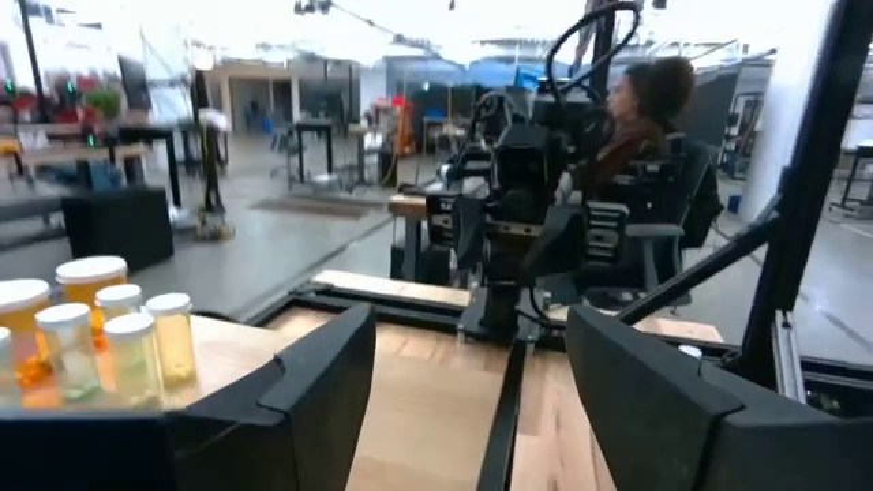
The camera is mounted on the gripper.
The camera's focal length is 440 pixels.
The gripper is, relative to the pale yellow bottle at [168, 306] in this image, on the right.
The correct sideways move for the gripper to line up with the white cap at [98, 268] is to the left.
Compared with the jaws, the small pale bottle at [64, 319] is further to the left in the image.
